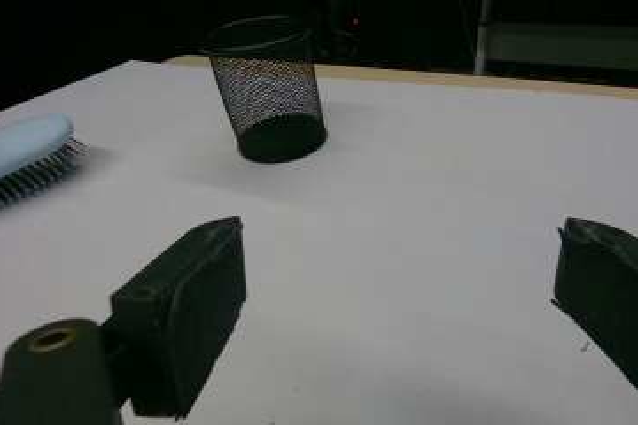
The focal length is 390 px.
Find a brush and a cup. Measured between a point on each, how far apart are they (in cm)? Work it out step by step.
Brush: pixel (36, 153), depth ≈ 30.5 cm
Cup: pixel (257, 48), depth ≈ 26.9 cm
Difference across the image ≈ 19.9 cm
Depth difference = 30.5 - 26.9 = 3.6 cm
Total distance = √(difference across the image² + depth difference²) = √(19.9² + 3.6²) = 20.2 cm
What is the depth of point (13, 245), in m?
0.27
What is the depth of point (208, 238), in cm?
8.0
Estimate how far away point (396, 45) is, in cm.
187.4
